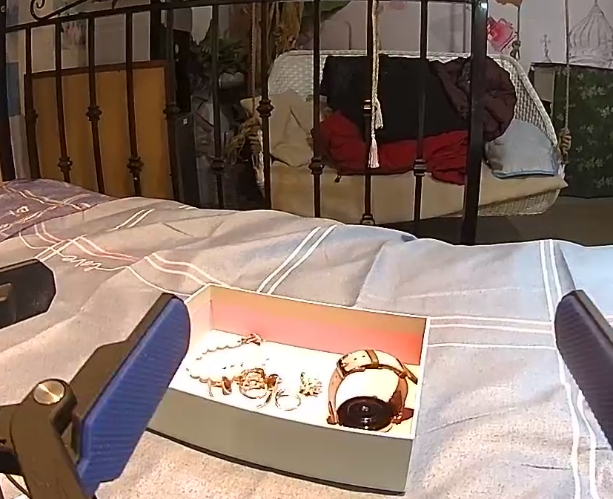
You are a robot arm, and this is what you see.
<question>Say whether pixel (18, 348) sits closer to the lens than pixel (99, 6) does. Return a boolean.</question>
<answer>True</answer>
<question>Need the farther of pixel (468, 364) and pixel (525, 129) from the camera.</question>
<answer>Pixel (525, 129)</answer>
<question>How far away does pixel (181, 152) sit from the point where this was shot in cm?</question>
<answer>About 107.4 centimeters</answer>
